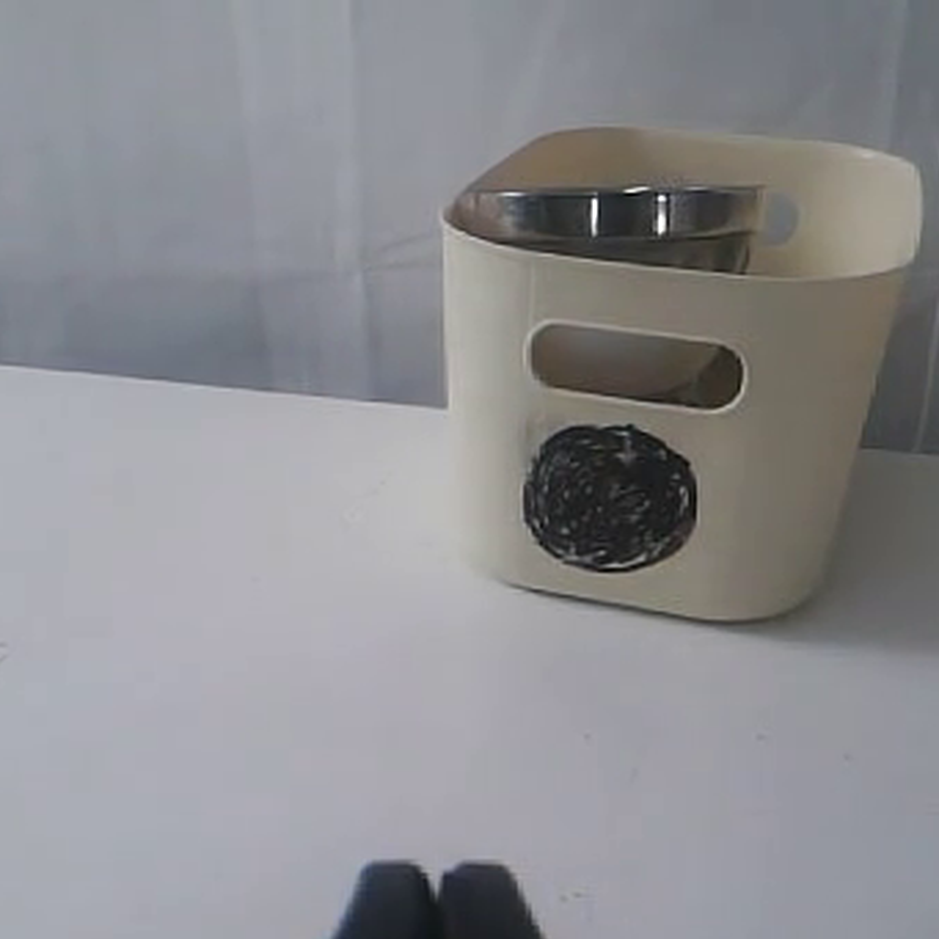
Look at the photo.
[request] Where should a robot be, right or left of the bowl near x=615, y=218, to pull it away from the side edge of the picture it's nearest?
[reply] Left.
[request] If a grasp were aimed at the exact centre of this view, on which side of the circle bin near x=670, y=414 would the gripper close, left or right?
[reply] Left.
